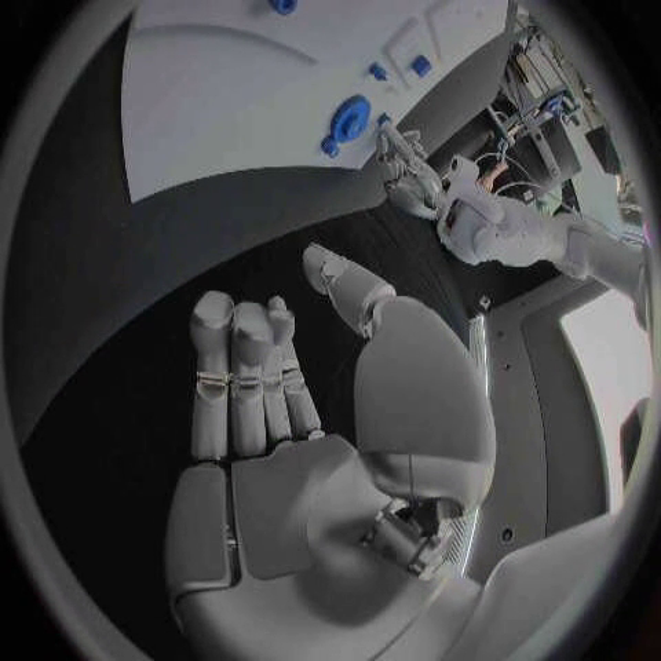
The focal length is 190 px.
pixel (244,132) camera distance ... 12.3 cm
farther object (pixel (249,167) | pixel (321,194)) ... Pixel (321,194)
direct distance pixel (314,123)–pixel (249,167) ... 8.5 cm
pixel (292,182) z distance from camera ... 24.9 cm
